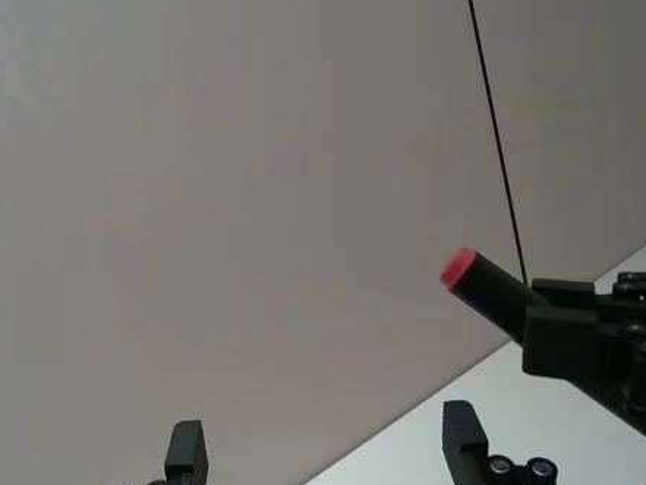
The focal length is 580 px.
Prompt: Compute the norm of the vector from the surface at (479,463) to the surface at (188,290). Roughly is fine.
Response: About 22 centimeters, straight-line.

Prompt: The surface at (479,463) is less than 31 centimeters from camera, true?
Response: yes

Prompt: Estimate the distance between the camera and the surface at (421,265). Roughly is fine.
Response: Depth: 44 centimeters.

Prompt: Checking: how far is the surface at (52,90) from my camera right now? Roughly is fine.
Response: The depth is 29 centimeters.

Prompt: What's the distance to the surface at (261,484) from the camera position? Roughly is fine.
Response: Around 39 centimeters.

